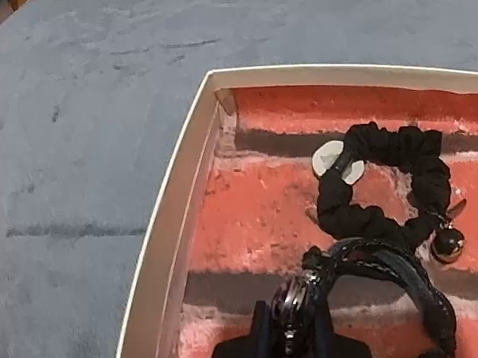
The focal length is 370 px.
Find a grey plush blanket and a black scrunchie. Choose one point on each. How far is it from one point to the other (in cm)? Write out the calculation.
Grey plush blanket: at (32, 236), depth ≈ 16.2 cm
Black scrunchie: at (411, 151), depth ≈ 15.6 cm
Gap across the image ≈ 19.7 cm
Depth gap = 16.2 − 15.6 = 0.6 cm
Straight-line distance = √(gap across the image² + depth gap²) = √(19.7² + 0.6²) = 19.7 cm
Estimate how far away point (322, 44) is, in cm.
23.6
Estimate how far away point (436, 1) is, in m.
0.28
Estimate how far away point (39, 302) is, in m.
0.14
